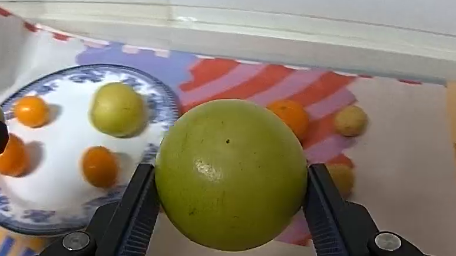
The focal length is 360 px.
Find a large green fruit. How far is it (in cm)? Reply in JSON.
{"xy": [230, 175], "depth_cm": 9.7}
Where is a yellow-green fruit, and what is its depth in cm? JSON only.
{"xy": [119, 111], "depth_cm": 30.1}
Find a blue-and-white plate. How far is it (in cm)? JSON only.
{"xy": [43, 202], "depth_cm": 26.0}
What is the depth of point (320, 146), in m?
0.30
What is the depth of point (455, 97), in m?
0.32
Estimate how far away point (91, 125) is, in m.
0.31
